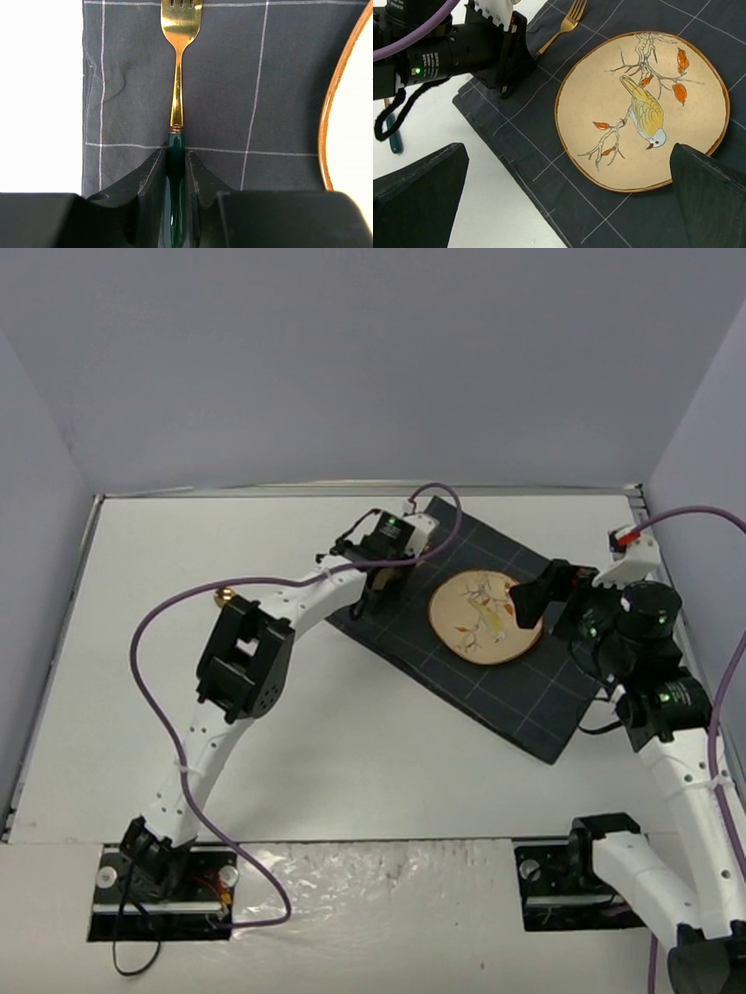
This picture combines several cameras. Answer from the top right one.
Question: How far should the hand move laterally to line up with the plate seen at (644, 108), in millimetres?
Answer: right: 92

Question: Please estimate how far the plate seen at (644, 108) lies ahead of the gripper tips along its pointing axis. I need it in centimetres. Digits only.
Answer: 18.1

